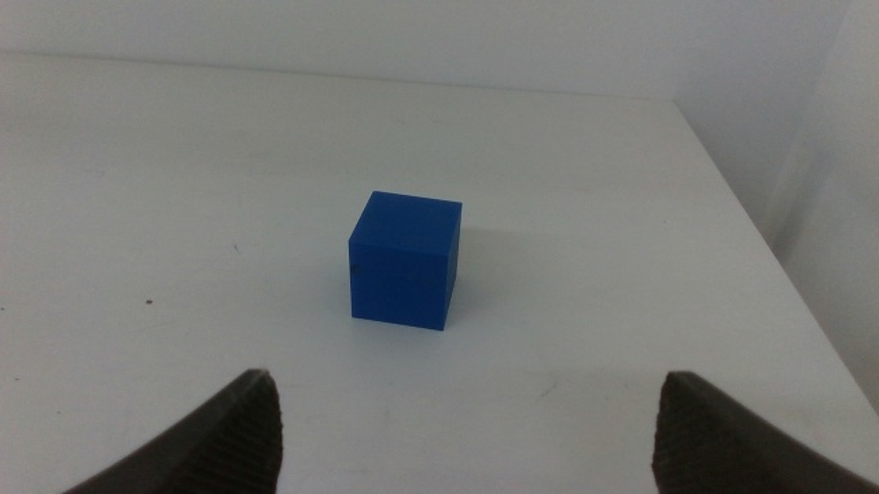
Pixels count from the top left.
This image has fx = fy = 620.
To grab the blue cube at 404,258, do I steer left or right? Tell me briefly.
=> The lateral correction needed for the blue cube at 404,258 is to the left.
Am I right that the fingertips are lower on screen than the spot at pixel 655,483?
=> No.
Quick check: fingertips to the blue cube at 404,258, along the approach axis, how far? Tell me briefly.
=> Looking down the gripper's axis, the fingertips are behind the blue cube at 404,258 by 17.9cm.
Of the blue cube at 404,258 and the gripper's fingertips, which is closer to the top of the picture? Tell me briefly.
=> The blue cube at 404,258 is closer to the top edge than the gripper's fingertips.
